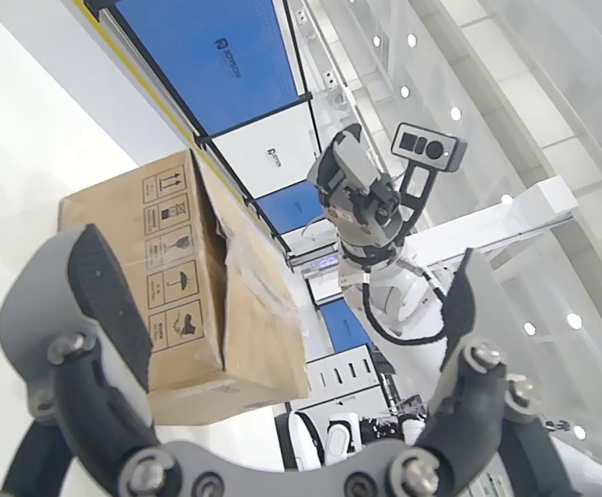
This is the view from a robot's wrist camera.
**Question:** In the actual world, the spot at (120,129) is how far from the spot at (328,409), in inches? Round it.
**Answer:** That's roughly 104in.

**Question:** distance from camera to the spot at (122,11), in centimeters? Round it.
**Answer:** Roughly 211cm.

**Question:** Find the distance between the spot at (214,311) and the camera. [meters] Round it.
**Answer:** Roughly 0.30m from the viewpoint.

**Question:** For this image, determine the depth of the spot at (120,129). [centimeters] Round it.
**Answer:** The depth is 193cm.

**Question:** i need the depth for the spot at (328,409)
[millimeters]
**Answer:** About 3107mm from the camera.

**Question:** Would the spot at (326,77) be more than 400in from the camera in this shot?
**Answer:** no

